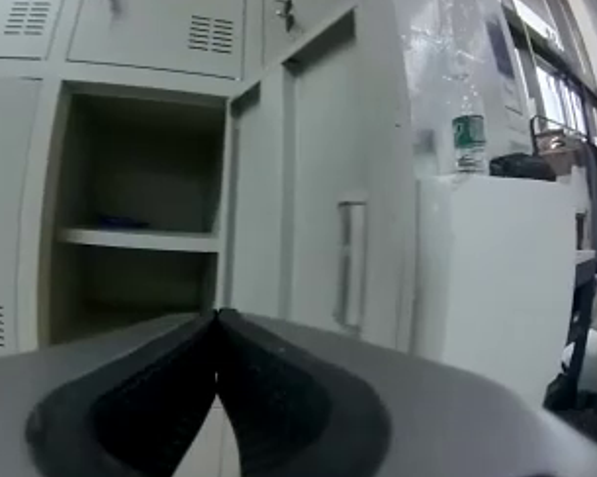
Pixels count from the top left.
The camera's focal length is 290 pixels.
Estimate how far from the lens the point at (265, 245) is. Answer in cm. about 30.9 cm
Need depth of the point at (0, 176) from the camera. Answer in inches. about 9.8 in
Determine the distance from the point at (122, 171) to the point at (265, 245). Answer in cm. about 55.2 cm
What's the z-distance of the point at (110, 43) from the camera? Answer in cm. about 29.3 cm
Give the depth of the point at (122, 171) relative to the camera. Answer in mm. about 644 mm
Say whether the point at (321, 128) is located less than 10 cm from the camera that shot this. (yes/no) no
